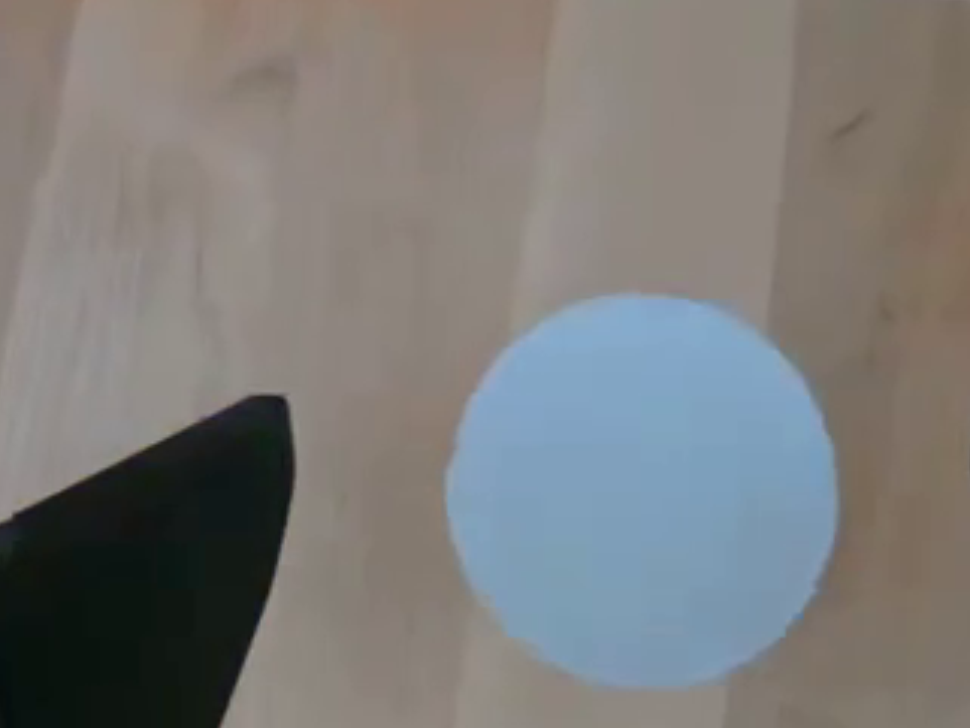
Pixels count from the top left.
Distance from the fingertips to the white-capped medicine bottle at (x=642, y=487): 0.5 centimetres.
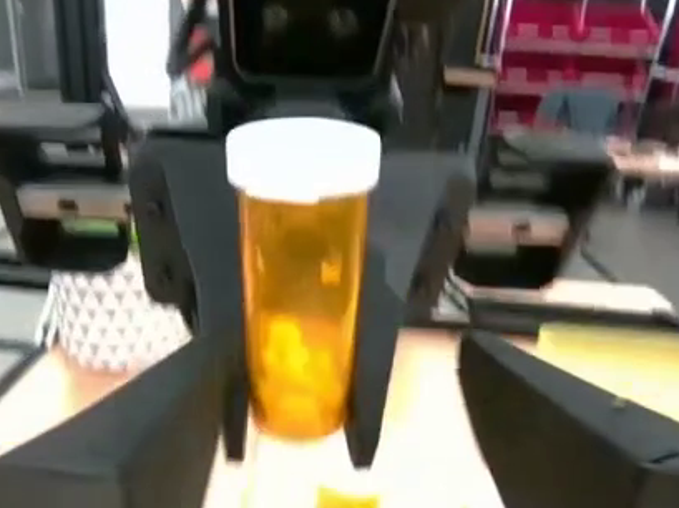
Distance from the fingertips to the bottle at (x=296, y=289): 2.1 centimetres.
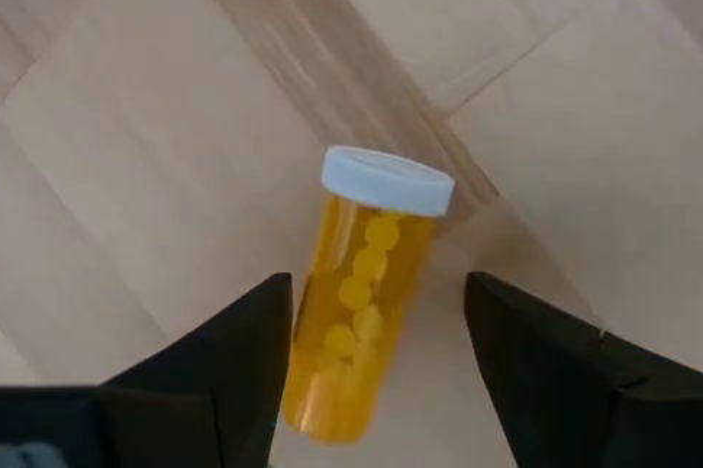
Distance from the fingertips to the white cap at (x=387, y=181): 3.3 centimetres.
